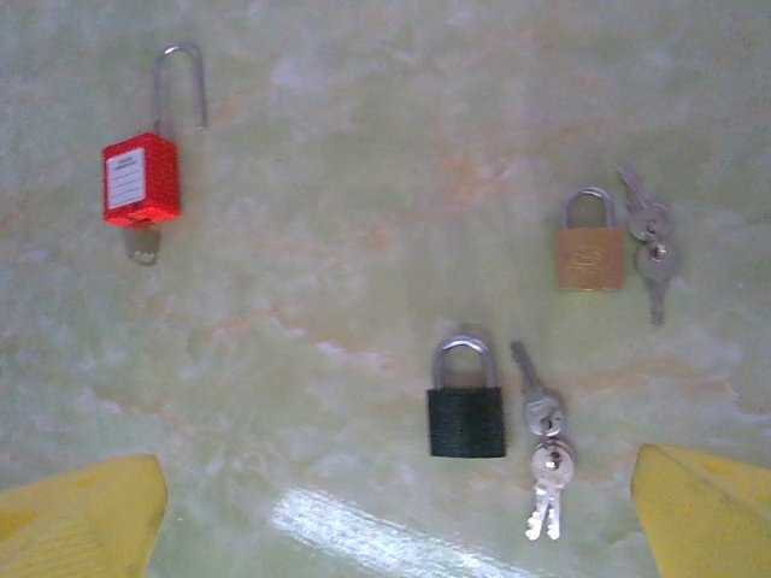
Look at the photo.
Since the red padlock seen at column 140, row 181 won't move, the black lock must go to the left in the image to meet it.
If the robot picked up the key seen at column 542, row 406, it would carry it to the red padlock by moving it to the left in the frame.
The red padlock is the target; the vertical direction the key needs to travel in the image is up.
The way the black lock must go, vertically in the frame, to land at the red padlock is up.
